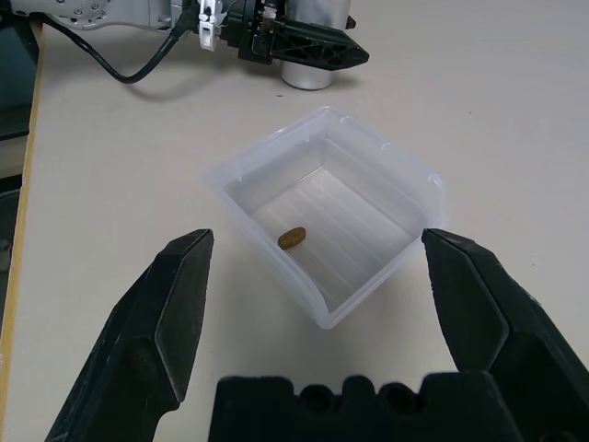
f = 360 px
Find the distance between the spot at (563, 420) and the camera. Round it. 0.07 metres
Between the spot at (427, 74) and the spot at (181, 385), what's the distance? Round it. 0.37 metres
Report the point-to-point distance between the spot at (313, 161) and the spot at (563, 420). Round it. 0.22 metres
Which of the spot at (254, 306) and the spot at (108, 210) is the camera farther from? the spot at (108, 210)
